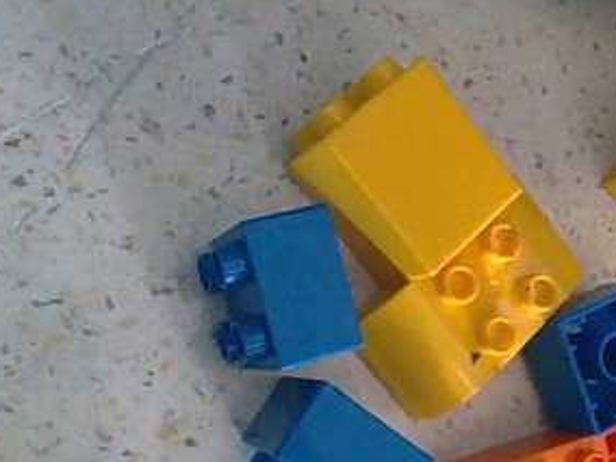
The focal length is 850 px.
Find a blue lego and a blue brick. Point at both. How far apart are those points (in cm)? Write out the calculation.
Blue lego: pixel (278, 265), depth: about 17.3 cm
Blue brick: pixel (322, 445), depth: about 17.5 cm
Gap in the image plane: about 3.8 cm
Depth gap = 17.5 - 17.3 = 0.2 cm
Total distance = sqrt(gap in the image plane^2 + depth gap^2) = sqrt(3.8^2 + 0.2^2) = 3.8 cm
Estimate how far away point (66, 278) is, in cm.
18.4
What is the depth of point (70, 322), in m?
0.184
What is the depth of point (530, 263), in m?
0.215
